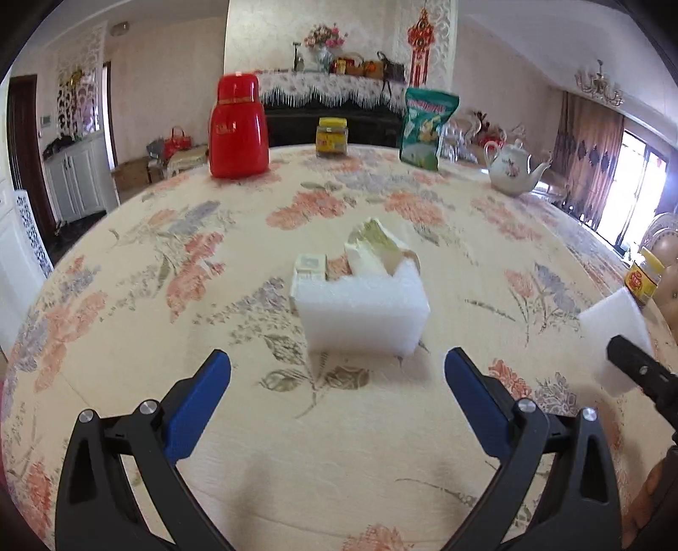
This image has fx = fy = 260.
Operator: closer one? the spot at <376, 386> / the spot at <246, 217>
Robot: spot at <376, 386>
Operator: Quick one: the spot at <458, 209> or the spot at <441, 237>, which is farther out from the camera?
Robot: spot at <458, 209>
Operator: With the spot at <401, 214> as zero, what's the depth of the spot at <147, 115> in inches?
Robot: 78.2
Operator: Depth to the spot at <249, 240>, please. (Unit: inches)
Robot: 12.0
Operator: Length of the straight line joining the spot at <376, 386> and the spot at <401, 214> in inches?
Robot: 11.6
